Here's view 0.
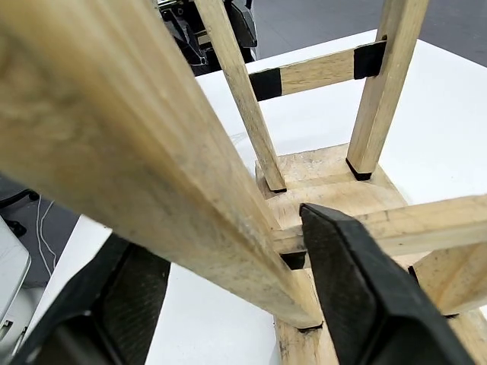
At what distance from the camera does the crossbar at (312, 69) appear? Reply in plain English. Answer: I'd say 200 millimetres.
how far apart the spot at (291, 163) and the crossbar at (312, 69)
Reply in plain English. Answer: Just about 130 millimetres.
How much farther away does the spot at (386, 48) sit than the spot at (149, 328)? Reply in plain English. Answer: I'd say 116 millimetres.
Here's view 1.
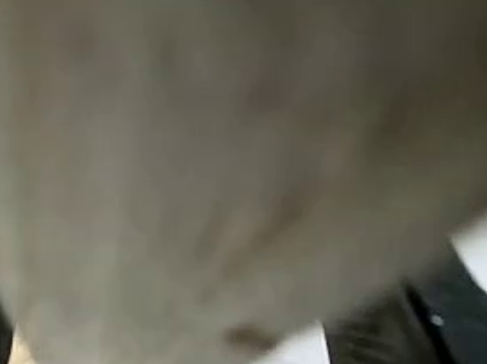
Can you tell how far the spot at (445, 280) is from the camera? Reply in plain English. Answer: Roughly 70 millimetres from the viewpoint.
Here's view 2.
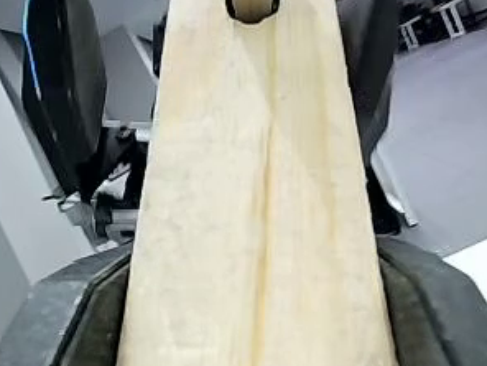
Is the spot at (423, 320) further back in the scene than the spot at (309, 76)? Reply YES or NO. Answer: NO
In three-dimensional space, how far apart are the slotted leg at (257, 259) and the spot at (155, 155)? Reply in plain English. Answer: Just about 28 millimetres.
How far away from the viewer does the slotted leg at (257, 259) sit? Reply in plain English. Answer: 80 millimetres, roughly.
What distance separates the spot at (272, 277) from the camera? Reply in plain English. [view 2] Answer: The spot at (272, 277) sits about 78 millimetres away.
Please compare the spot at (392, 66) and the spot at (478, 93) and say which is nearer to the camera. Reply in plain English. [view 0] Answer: It looks like the spot at (392, 66) is nearer.
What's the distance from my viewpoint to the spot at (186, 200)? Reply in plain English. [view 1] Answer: That's 51 millimetres.
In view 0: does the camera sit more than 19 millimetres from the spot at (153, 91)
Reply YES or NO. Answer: YES
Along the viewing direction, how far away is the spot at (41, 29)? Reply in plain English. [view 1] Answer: Somewhere near 39 millimetres.
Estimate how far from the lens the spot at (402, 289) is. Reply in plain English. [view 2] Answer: Depth: 72 millimetres.
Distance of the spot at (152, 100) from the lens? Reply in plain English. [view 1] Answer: I'd say 42 millimetres.
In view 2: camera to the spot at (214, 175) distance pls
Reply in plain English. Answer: Looks like 89 millimetres.
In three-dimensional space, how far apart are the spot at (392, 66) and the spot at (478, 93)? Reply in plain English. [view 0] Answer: Around 286 millimetres.
